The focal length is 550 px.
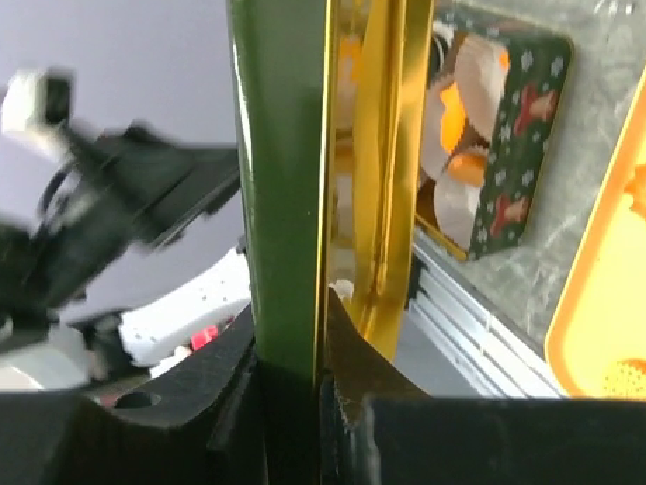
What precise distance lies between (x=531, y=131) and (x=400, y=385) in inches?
13.25

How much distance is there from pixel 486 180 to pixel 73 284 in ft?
1.011

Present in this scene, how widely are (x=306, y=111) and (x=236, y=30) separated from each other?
0.014 m

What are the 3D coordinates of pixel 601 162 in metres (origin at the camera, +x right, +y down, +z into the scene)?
(0.181, -0.052, 0.357)

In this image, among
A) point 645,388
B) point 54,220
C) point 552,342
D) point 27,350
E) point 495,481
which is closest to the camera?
point 495,481

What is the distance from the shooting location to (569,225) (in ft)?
1.292

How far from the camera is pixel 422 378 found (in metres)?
0.624

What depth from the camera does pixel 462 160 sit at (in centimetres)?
43.8

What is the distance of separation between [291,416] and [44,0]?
2.312ft

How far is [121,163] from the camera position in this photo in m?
0.355

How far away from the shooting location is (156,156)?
35.7 cm

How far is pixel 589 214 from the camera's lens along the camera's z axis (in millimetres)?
376

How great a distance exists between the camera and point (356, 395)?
3.04 inches

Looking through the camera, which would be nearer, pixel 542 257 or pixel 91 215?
pixel 91 215

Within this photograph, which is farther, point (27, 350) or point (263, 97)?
point (27, 350)

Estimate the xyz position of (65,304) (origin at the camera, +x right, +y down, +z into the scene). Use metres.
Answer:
(-0.200, 0.048, 0.426)

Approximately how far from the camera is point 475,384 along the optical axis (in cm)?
53.8

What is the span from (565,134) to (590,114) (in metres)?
0.024

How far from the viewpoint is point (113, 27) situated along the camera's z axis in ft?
2.241

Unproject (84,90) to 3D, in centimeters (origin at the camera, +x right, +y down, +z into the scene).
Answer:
(-31.0, -19.8, 70.9)

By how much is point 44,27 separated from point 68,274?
0.408 metres

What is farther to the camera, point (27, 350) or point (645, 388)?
point (27, 350)

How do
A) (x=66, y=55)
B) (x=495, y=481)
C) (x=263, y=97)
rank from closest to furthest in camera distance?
(x=495, y=481), (x=263, y=97), (x=66, y=55)
